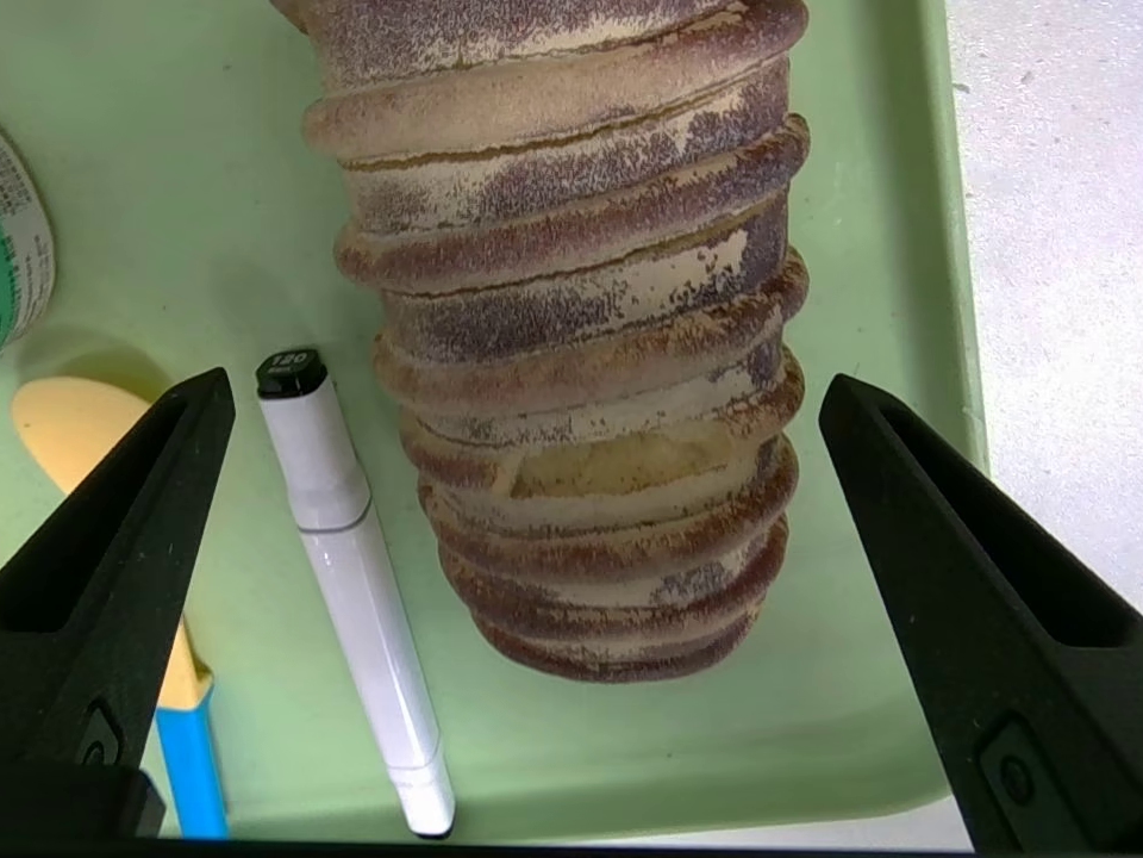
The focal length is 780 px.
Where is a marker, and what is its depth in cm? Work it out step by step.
Pixel: (357, 571)
Opposite edges: (326, 604), (397, 583)
Size in the image = √((397 - 326)² + (604 - 583)²) = 74 px
Physical size ≈ 1.8 cm
Depth = focal length × physical size / size in the image = 780 × 1.8 / 74 = 19.0 cm
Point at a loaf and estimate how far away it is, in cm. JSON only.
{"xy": [572, 356], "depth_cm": 10.2}
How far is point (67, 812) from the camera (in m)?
0.061
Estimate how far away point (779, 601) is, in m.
0.182
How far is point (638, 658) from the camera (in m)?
0.132
